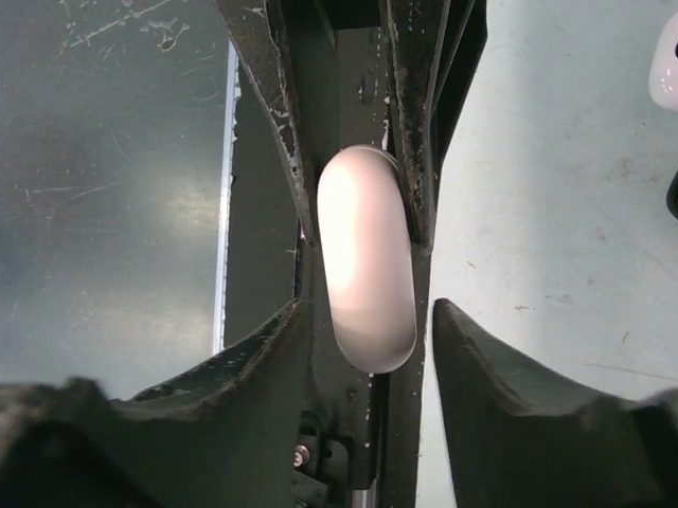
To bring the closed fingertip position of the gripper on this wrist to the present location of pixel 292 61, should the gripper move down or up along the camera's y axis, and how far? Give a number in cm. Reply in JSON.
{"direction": "up", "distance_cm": 6.5}

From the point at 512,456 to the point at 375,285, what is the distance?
0.200 feet

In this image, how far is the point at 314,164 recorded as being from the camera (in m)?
0.125

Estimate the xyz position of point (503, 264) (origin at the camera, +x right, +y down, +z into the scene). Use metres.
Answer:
(0.100, 0.006, 0.271)

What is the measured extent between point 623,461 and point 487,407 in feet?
0.116

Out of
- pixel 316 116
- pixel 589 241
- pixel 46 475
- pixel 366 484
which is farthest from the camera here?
pixel 366 484

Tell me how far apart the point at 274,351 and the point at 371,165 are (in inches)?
2.06

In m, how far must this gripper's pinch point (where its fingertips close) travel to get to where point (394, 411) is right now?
0.184

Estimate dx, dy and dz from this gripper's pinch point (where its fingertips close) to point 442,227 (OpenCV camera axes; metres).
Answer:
(0.056, -0.035, 0.138)

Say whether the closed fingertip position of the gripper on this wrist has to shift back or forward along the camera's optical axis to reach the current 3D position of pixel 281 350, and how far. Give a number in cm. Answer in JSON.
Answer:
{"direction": "back", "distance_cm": 4.5}

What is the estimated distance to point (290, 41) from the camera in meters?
0.112

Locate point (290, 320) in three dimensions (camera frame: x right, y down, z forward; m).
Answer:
(-0.012, 0.017, 0.121)

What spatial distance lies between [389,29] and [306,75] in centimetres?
2.9

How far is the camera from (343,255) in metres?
0.117

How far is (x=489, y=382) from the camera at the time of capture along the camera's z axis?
79 mm

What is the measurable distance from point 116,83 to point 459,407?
40.5cm

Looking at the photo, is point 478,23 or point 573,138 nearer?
point 478,23

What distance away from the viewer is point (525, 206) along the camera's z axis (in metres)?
0.266

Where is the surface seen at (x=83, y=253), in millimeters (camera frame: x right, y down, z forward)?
(-221, 0, 410)

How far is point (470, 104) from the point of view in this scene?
0.279 metres

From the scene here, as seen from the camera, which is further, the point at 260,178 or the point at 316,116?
the point at 260,178

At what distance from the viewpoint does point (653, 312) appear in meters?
0.238

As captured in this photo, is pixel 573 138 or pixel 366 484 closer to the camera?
pixel 573 138

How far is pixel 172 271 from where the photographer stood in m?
0.370

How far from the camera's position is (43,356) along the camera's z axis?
429 mm

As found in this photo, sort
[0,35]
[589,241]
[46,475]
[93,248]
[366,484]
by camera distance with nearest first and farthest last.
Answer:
[46,475], [589,241], [366,484], [93,248], [0,35]

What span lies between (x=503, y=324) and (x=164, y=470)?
248 mm
